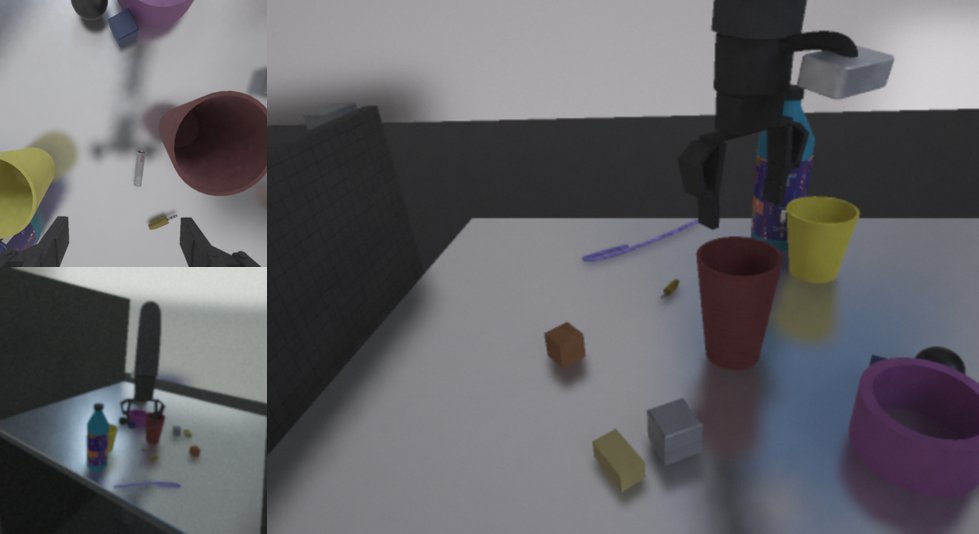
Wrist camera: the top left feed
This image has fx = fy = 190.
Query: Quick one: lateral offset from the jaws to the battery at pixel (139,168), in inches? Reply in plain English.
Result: Laterally, the battery at pixel (139,168) lies away from the gripper tips by 0.7 inches right.
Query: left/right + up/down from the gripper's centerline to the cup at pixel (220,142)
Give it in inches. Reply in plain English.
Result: For the TCP to aim directly at the cup at pixel (220,142), the required in-plane correction is 3.8 inches right and 2.3 inches up.
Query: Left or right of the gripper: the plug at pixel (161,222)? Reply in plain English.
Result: Relative to the end effector, the plug at pixel (161,222) falls on the right.
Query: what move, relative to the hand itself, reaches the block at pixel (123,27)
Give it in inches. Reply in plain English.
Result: I can touch the block at pixel (123,27) with my fingertips by moving 0.0 inches left, 6.9 inches up and 3.3 inches forward.
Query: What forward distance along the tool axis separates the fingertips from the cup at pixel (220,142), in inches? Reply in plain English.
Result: The forward distance from the fingertips along the approach axis to the cup at pixel (220,142) is 2.2 inches.
